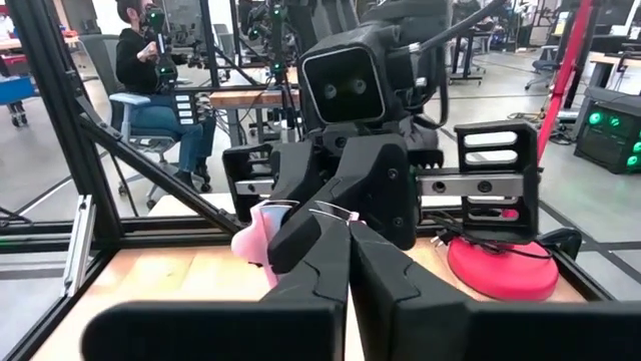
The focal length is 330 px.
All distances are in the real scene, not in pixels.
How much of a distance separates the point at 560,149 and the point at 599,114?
18.15 inches

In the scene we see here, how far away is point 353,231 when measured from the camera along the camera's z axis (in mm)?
96

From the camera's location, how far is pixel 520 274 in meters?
0.447

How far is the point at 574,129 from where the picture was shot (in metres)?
3.232

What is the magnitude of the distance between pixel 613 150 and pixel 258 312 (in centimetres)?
354.4

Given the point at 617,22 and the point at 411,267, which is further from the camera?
the point at 617,22

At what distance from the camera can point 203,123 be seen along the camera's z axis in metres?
1.879

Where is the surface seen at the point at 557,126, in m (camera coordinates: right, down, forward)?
(2.559, -0.563, 3.468)

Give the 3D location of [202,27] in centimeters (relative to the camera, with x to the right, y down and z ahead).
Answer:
(-60.8, -78.9, 168.3)

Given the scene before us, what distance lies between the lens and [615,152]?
2608 mm

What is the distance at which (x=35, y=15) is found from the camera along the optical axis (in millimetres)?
408

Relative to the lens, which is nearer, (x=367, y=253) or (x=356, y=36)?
(x=367, y=253)

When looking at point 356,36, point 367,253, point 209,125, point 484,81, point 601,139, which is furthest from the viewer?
point 484,81

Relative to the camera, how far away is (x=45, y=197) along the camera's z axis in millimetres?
2351

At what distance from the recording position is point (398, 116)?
0.615 ft

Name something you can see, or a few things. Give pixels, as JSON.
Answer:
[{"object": "seated person", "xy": [150, 69]}]

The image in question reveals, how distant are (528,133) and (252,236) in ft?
0.432

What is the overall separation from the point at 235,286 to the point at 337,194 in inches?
15.73
